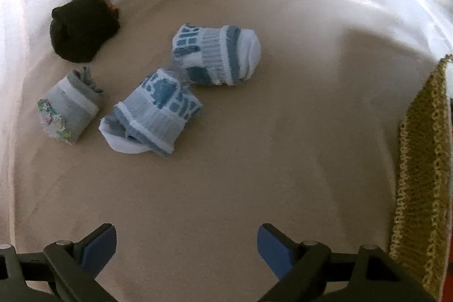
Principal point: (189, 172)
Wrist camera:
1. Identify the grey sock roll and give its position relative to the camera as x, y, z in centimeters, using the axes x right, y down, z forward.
[-10.2, -5.0, 21.6]
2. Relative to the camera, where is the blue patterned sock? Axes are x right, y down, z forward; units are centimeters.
[-2.6, -3.9, 19.5]
